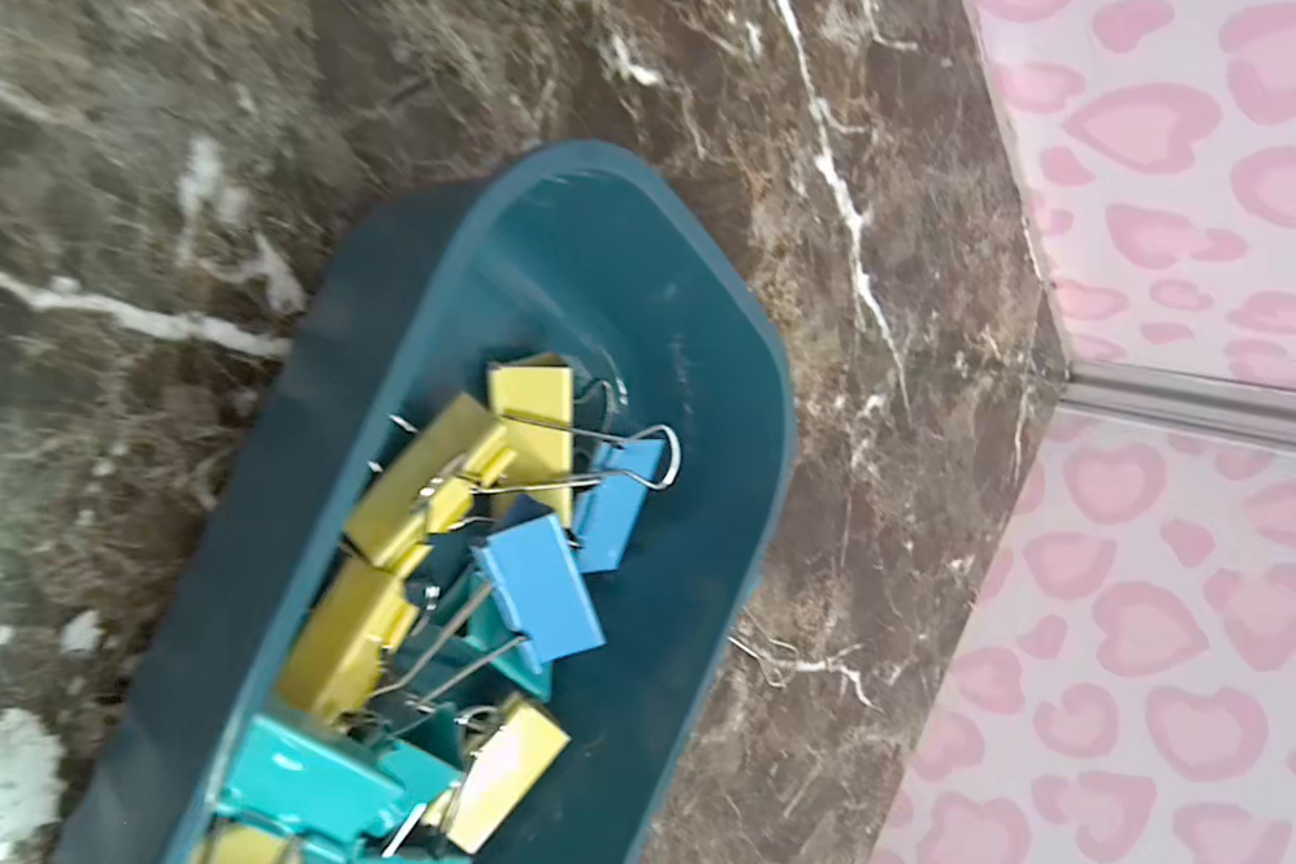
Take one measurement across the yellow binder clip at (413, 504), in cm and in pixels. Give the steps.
True span ≈ 5.2 cm
Endpoints: (364, 557), (495, 417)
Span in the image = √((495 − 364)² + (557 − 417)²) = 192 px
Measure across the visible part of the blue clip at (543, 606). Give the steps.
True span ≈ 4.6 cm
Endpoints: (512, 527), (564, 656)
Span in the image = √((564 − 512)² + (656 − 527)²) = 139 px
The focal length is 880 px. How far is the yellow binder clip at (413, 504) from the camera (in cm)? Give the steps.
Depth = focal length × true span ÷ span in the image = 880 × 5.2 ÷ 192 = 23.8 cm
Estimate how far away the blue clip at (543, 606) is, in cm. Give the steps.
Depth = focal length × true span ÷ span in the image = 880 × 4.6 ÷ 139 = 29.1 cm
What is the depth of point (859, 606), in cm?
52.5
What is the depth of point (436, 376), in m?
0.258
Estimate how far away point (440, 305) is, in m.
0.174
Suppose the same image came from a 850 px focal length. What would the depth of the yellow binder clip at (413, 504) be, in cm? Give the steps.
Depth = focal length × true span ÷ span in the image = 850 × 5.2 ÷ 192 = 23.0 cm
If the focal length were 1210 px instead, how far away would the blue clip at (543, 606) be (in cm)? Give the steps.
Depth = focal length × true span ÷ span in the image = 1210 × 4.6 ÷ 139 = 40.0 cm
